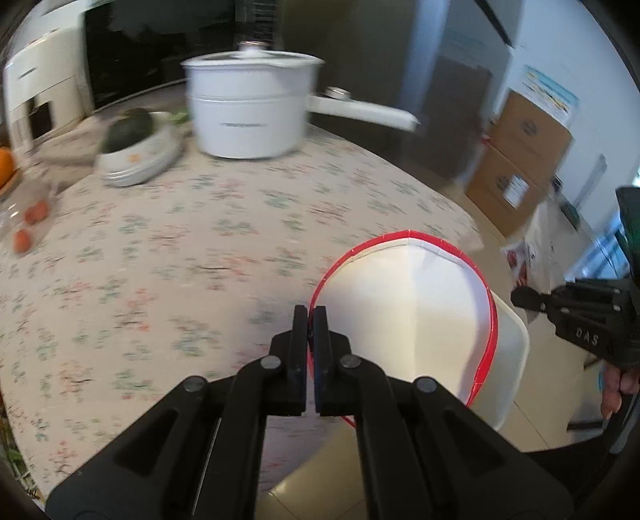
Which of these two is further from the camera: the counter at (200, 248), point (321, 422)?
the counter at (200, 248)
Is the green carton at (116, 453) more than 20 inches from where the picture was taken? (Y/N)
can't see any green carton
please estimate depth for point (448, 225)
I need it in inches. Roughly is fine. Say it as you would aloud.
fourteen inches
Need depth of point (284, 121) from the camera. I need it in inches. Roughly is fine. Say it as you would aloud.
fourteen inches
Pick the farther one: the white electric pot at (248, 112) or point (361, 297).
the white electric pot at (248, 112)
